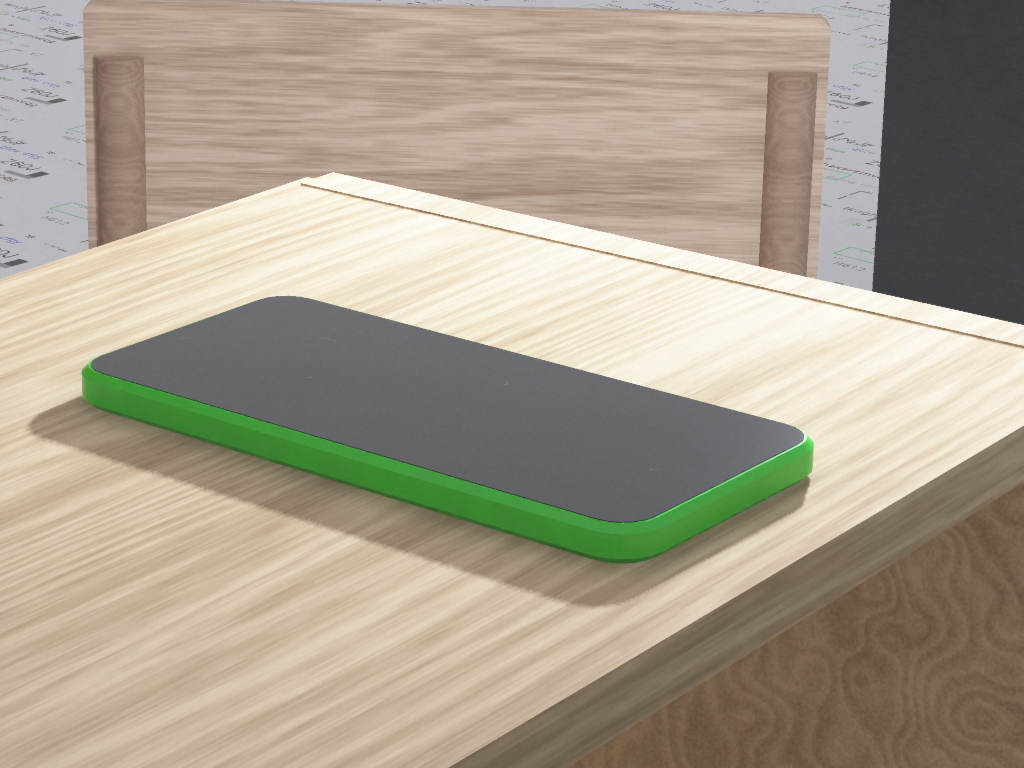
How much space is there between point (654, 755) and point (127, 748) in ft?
1.032

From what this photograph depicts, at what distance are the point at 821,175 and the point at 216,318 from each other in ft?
3.721

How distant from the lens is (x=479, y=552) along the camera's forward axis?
0.594m

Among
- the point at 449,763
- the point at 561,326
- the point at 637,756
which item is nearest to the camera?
the point at 449,763

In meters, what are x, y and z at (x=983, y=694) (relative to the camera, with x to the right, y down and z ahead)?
(0.111, 0.073, 0.746)

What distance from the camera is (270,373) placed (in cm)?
66.2

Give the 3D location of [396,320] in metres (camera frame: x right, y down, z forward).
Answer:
(-0.026, -0.015, 0.724)

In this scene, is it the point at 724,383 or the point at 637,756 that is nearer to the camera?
the point at 724,383

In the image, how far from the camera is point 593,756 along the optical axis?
32.33 inches

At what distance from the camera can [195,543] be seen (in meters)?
0.595

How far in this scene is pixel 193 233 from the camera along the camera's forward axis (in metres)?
0.785

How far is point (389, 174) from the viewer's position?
180.2cm

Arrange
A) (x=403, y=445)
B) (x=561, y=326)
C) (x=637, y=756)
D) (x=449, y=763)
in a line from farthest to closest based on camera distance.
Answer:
(x=637, y=756) → (x=561, y=326) → (x=403, y=445) → (x=449, y=763)

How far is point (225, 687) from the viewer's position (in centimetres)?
53.5

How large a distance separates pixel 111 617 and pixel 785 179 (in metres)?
1.256

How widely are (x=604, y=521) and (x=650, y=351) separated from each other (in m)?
0.123

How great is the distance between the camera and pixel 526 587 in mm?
579

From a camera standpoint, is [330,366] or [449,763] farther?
[330,366]

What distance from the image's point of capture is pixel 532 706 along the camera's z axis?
53.1 cm

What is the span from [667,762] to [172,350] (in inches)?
7.96

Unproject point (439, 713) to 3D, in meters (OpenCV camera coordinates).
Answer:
(-0.012, 0.055, 0.528)

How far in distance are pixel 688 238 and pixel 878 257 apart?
7.125 ft
